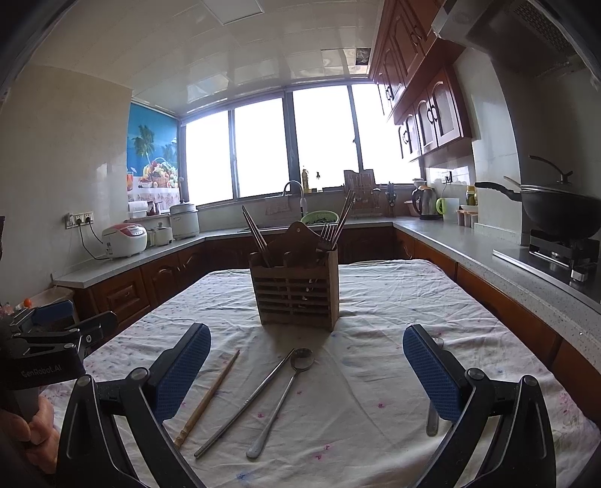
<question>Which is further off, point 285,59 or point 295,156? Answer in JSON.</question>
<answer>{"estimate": "point 295,156"}</answer>
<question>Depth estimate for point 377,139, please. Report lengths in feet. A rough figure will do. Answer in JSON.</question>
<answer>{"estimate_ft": 7}</answer>
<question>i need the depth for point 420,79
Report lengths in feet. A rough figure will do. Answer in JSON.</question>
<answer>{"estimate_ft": 3}</answer>
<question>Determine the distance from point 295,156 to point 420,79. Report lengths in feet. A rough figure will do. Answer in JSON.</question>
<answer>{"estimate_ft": 5}</answer>
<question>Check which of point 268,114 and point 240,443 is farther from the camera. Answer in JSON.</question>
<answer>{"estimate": "point 268,114"}</answer>
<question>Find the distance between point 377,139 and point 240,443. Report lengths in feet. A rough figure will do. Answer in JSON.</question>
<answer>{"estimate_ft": 8}</answer>
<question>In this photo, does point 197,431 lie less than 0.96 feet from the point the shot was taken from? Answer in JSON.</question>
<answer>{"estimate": true}</answer>
